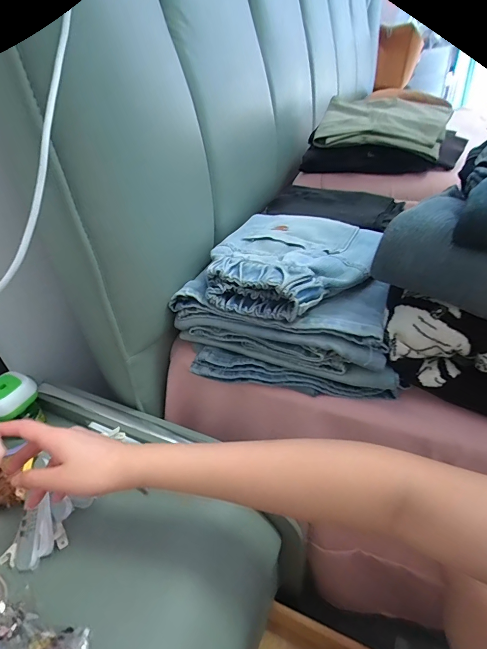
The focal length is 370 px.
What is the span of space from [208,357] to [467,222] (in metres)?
0.295

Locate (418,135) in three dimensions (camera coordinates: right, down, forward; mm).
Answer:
(308, -332, 649)

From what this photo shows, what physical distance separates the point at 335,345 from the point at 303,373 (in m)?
0.061

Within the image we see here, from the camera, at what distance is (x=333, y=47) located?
1.020 metres

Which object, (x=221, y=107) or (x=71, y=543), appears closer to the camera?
(x=71, y=543)

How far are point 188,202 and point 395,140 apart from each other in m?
0.421

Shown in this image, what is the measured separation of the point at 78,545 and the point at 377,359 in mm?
370

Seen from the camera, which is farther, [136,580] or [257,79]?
[257,79]

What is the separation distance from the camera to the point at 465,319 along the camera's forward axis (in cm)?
32.8

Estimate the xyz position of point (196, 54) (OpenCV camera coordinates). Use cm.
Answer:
(-8.4, -48.3, 66.2)

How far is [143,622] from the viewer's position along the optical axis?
358mm

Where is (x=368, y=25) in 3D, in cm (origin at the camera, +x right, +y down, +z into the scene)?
(47.6, -114.0, 140.7)

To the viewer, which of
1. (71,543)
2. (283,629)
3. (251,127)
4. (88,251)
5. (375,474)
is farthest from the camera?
(251,127)

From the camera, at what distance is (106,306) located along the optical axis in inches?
15.71

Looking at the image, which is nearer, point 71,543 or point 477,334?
point 477,334

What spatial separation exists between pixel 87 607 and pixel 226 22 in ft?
2.674

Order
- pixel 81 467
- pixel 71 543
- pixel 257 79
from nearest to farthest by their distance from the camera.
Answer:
pixel 81 467 < pixel 71 543 < pixel 257 79

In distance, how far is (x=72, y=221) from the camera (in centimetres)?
34.1

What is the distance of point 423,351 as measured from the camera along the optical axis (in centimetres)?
36.1

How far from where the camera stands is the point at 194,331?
0.453 meters

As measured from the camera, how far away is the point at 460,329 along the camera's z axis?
334 millimetres

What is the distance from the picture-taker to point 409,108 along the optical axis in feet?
2.312

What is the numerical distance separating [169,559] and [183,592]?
0.110 feet
